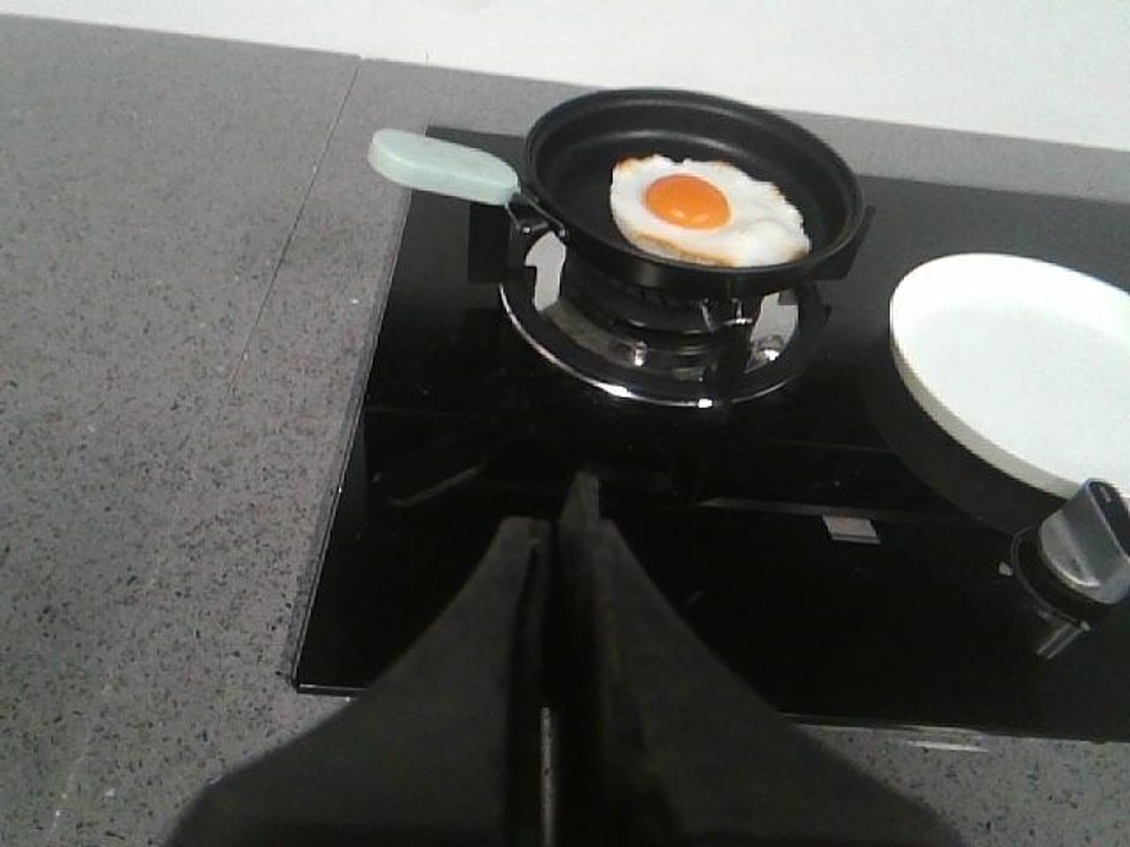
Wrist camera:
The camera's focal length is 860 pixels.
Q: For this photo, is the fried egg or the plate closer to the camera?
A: The fried egg
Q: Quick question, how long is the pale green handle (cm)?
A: About 6.3 cm
